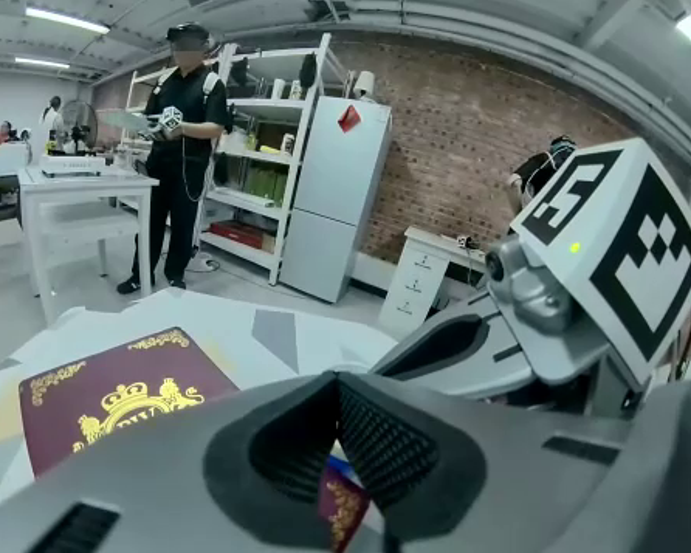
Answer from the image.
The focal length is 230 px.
Query: How much distance separates the camera from point (504, 135), in cm? No need to be exact.
Result: About 156 cm.
Query: I'd like the distance from the camera to point (364, 429). (Unit: cm) No need to be exact.
Result: About 9 cm.
Query: Give the depth of point (508, 152) relative to the camera. (Unit: cm) No need to be exact.
Result: About 159 cm.
Query: Is point (199, 237) or point (378, 446) the nearer one?
Result: Point (378, 446).
Query: What depth does the camera see point (459, 70) at, in cm? No need to be exact.
Result: About 147 cm.
Query: Compute the depth of point (231, 124) in camera coordinates. (Unit: cm) No need to be exact.
Result: About 153 cm.
